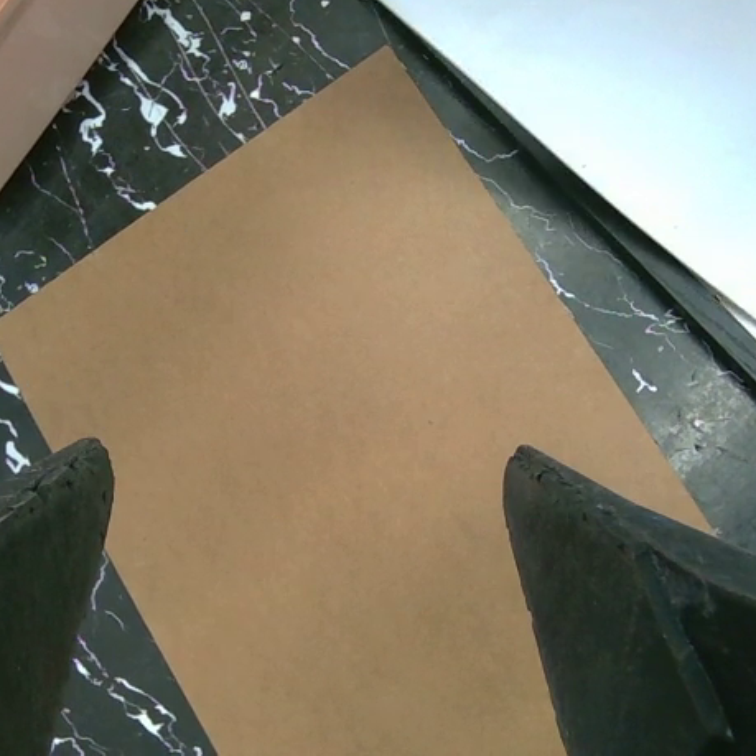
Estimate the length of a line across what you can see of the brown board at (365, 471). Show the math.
Actual span ≈ 30.0 cm
Opposite edges: (145, 618), (577, 330)
Span in the image = √((577 − 145)² + (618 − 330)²) = 519 px
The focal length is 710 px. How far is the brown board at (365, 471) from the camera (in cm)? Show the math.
Distance from the camera = focal length × actual span / span in the image = 710 × 30.0 / 519 = 41.0 cm
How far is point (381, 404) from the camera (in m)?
0.403
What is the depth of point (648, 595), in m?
0.085
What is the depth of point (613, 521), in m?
0.097
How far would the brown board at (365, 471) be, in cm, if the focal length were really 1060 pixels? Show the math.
Distance from the camera = focal length × actual span / span in the image = 1060 × 30.0 / 519 = 61.3 cm
